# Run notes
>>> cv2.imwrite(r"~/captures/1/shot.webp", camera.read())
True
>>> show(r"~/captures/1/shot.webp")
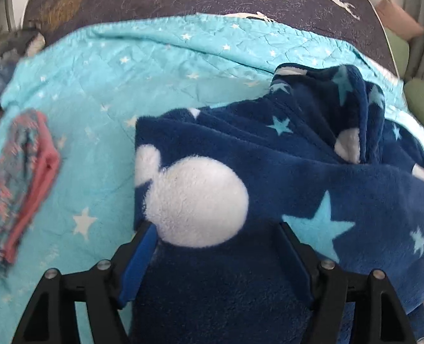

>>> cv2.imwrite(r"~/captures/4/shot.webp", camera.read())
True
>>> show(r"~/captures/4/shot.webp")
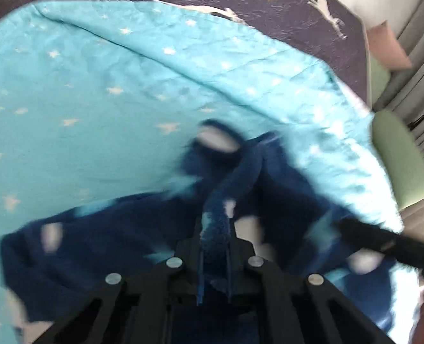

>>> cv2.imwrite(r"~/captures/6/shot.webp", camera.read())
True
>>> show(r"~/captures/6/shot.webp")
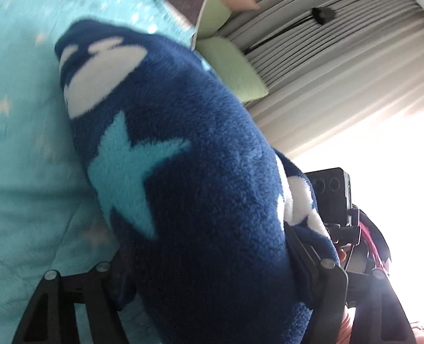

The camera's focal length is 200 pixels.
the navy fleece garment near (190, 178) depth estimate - 75 millimetres
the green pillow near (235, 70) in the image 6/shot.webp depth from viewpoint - 985 millimetres
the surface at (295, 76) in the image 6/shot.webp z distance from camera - 1032 millimetres
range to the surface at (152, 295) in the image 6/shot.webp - 67 millimetres
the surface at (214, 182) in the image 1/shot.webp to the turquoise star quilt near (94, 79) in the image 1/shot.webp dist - 484 millimetres
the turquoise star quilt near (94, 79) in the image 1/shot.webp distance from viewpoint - 401 millimetres
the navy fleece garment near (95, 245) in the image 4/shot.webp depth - 99 millimetres
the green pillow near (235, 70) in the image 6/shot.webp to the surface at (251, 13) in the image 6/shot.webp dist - 636 millimetres
